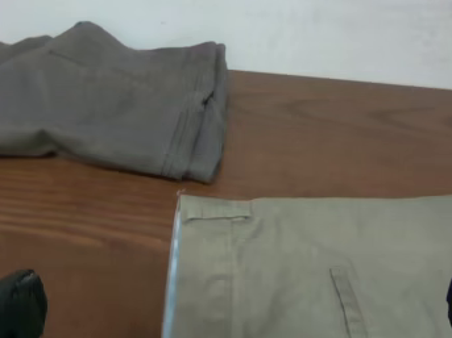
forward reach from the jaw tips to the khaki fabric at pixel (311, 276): 16 centimeters
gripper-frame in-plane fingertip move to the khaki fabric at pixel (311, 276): right by 5 centimeters, down by 15 centimeters
